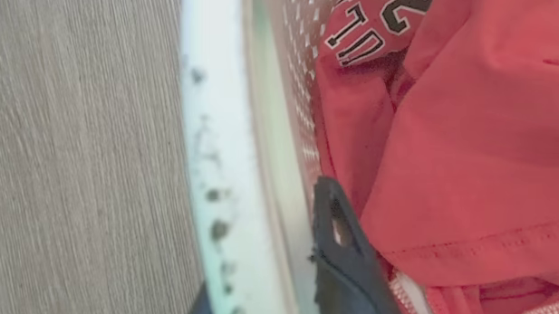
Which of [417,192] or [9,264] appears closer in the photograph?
[417,192]

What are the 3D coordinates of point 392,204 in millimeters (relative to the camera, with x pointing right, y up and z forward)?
(39, -17, 153)

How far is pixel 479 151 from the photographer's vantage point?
14.6 centimetres

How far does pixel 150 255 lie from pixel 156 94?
5.24 inches

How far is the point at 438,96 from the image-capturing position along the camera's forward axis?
143 millimetres

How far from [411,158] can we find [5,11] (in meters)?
0.367

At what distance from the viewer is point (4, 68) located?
371mm

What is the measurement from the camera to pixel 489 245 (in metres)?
0.149

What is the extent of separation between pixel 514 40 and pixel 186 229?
0.306 m

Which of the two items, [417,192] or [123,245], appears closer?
[417,192]

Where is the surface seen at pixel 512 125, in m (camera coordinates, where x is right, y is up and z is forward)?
(0.074, 0.010, 0.137)

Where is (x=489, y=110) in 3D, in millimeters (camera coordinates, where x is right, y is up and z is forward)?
(67, 15, 136)

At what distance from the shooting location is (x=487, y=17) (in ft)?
0.418

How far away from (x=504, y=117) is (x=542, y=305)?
7.6 cm

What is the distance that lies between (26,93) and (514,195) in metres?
0.370

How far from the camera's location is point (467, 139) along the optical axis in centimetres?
14.6

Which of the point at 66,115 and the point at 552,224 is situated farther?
the point at 66,115

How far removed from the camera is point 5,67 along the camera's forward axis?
371 mm

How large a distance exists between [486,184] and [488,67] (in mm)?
42

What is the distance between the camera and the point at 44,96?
371 mm

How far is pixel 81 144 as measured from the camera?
1.222 ft
